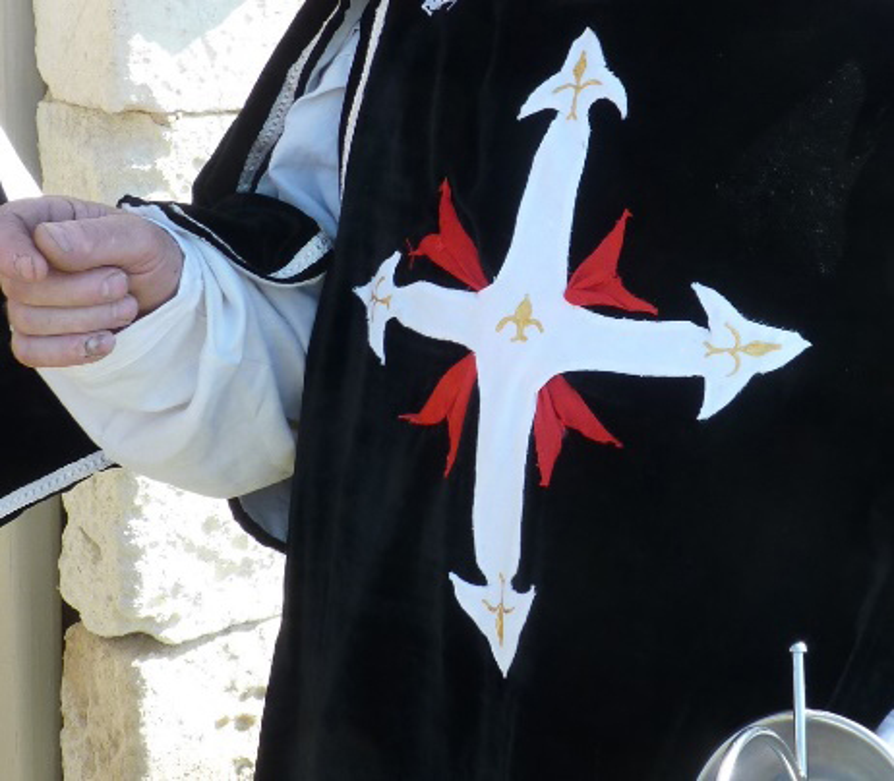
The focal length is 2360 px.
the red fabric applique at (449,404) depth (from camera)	1.3 metres
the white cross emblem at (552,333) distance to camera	1.3 metres
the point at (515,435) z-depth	1.3 metres
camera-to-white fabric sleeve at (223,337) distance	1.4 metres
